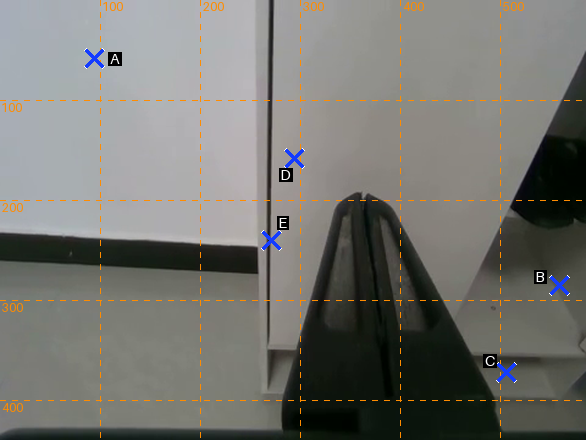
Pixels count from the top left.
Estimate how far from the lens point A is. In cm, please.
53.5cm

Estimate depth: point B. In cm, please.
59.0cm

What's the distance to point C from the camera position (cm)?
61.2cm

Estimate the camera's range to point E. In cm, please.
35.8cm

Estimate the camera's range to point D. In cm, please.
30.6cm

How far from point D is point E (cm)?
8.6cm

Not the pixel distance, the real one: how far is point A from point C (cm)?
75.1cm

